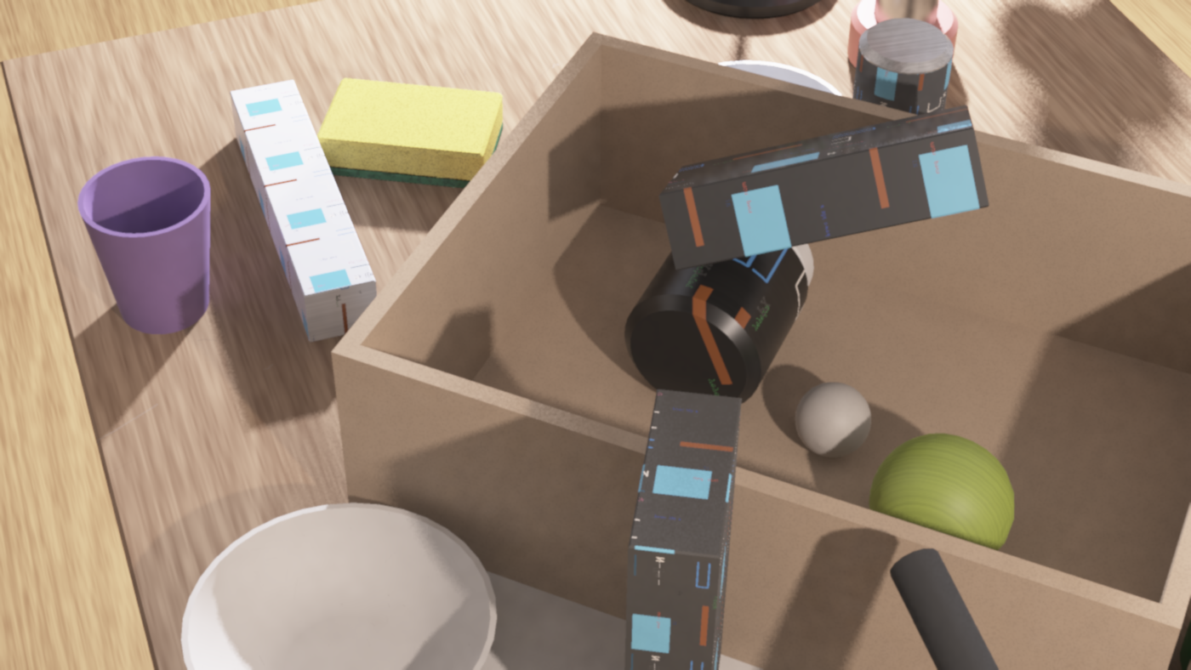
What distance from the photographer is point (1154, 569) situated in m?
0.969

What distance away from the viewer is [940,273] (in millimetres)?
1105

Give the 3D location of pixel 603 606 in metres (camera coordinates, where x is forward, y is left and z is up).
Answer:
(0.946, -0.004, -0.133)

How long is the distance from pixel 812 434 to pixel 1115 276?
198mm

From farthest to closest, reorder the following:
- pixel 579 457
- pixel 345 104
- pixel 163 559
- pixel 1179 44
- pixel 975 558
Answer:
pixel 1179 44 → pixel 345 104 → pixel 163 559 → pixel 579 457 → pixel 975 558

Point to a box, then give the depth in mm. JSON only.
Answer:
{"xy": [303, 209], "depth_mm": 1125}

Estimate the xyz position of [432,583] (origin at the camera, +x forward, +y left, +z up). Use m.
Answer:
(0.940, 0.079, -0.121)

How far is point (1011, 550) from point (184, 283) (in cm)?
47.1

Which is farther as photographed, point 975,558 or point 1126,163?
point 1126,163

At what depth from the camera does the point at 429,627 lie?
0.932 metres

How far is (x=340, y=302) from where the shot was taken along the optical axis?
108.0 cm

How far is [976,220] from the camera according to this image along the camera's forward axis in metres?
1.071

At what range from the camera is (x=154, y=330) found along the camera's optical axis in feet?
3.591

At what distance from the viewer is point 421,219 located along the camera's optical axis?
1176 mm

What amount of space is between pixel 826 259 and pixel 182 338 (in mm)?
375

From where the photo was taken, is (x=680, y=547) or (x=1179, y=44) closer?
(x=680, y=547)

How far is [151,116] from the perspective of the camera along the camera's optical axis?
125.2 centimetres

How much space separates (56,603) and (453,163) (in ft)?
2.581
